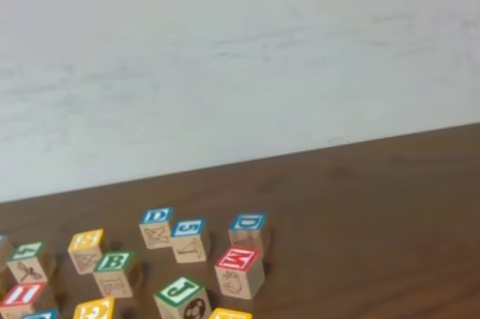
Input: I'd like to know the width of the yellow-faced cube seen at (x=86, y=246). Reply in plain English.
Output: To fit around the yellow-faced cube seen at (x=86, y=246), the fingers should spread 3.2 centimetres.
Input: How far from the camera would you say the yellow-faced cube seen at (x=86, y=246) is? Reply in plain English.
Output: The distance from the camera to the yellow-faced cube seen at (x=86, y=246) comes out to 43.0 centimetres.
